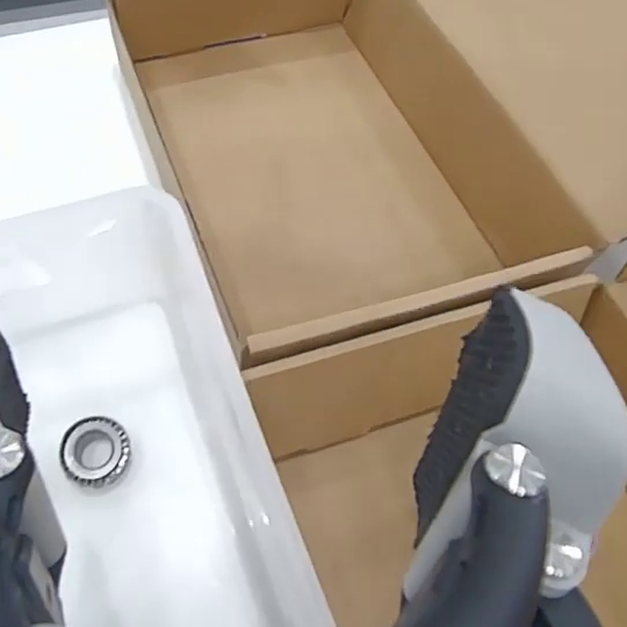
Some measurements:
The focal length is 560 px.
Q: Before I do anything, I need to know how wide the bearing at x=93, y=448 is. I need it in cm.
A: 3.8 cm.
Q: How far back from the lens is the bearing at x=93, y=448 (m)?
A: 0.307 m.
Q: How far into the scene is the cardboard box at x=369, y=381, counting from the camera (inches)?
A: 11.1 in.
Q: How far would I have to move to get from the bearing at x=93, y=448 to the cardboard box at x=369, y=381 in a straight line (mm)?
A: 154 mm.
